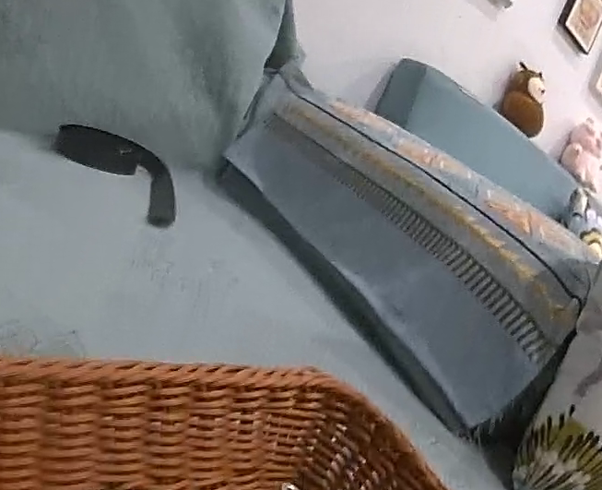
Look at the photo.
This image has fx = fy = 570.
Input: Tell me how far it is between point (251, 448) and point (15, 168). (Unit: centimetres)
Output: 53.6 centimetres
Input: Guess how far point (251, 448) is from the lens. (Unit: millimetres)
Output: 267 millimetres
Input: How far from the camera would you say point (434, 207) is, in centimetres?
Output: 70.6 centimetres
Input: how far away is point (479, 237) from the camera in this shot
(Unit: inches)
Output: 25.4 inches
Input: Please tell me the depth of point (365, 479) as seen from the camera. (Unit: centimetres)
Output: 27.4 centimetres
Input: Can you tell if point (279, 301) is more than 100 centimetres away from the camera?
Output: No
